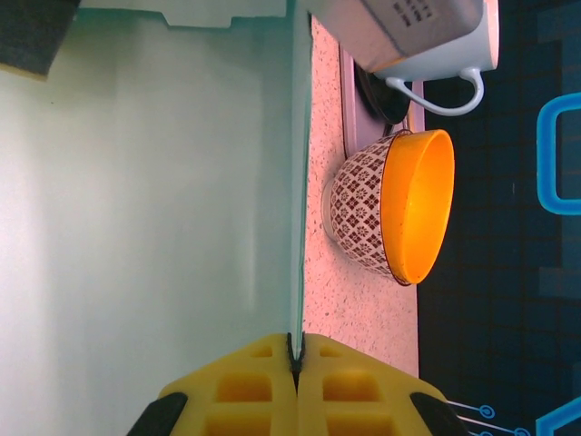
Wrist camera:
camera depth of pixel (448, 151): 10.6 in
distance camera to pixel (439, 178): 11.3 in
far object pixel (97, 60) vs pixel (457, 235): pixel (457, 235)
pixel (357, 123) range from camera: 12.8 in
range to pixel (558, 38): 15.3 in
